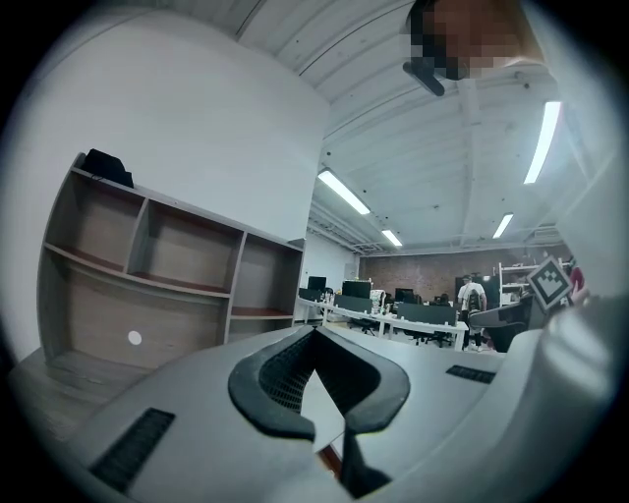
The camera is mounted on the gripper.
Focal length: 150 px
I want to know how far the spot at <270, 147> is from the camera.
0.68 m.
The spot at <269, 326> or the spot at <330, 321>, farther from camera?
The spot at <330, 321>.
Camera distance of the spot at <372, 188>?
2.40 m.
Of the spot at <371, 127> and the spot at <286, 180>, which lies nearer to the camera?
The spot at <286, 180>.
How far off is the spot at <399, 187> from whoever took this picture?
2.21 m.
